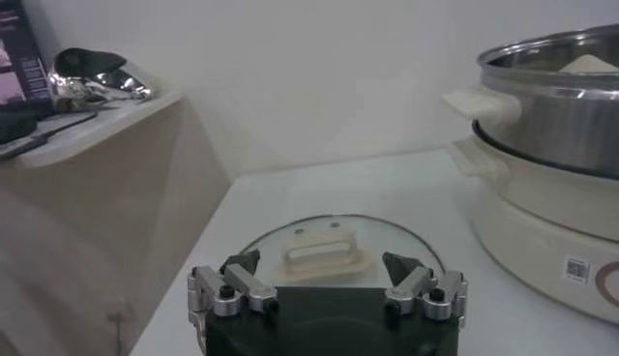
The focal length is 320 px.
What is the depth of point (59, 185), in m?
0.806
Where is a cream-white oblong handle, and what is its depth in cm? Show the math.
Location: (482, 103)
Edges: (443, 95), (521, 112)
Span in pixels = √((521 − 443)² + (112 − 95)²) = 80 px
Actual span ≈ 7.8 cm
Distance from the camera = focal length × actual span ÷ span in pixels = 320 × 7.8 ÷ 80 = 31.2 cm
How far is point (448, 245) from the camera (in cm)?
41.6
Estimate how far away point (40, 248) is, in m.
0.908
